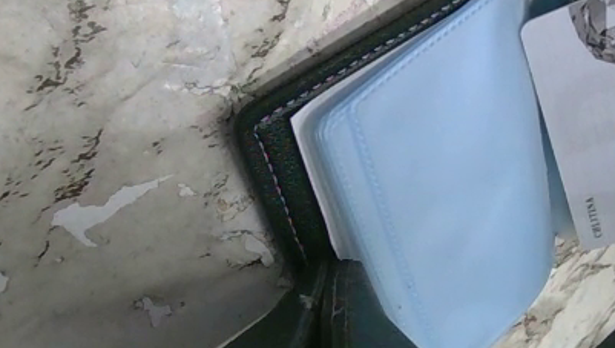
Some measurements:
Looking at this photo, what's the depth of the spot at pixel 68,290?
approximately 0.118 m
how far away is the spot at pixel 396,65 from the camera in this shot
approximately 0.132 m
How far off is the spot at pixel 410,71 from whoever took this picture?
approximately 0.135 m
